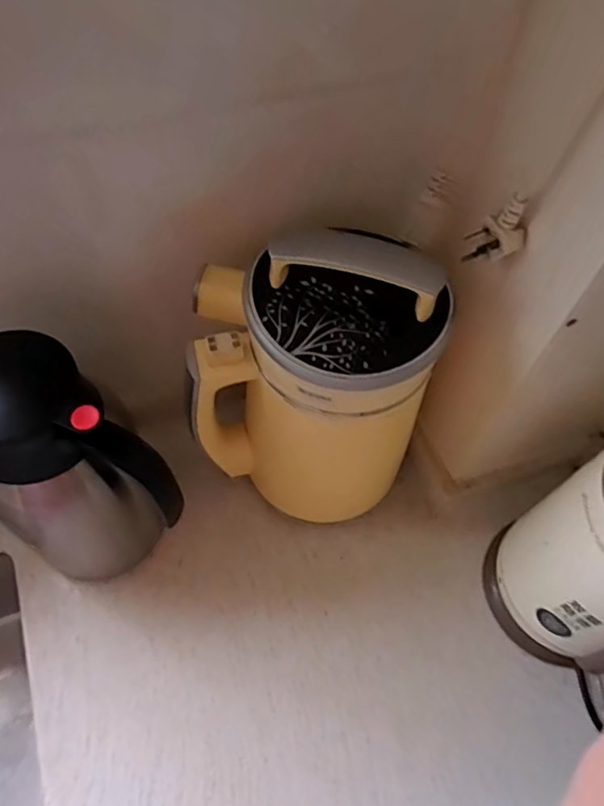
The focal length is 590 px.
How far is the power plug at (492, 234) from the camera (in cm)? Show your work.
Edge pixels: (461, 259), (526, 206)
Actual size ≈ 5.8 cm
Size in pixels = √((526 - 461)² + (259 - 206)²) = 84 px
Distance from the camera = focal length · actual size / size in pixels = 590 · 5.8 / 84 = 40.7 cm
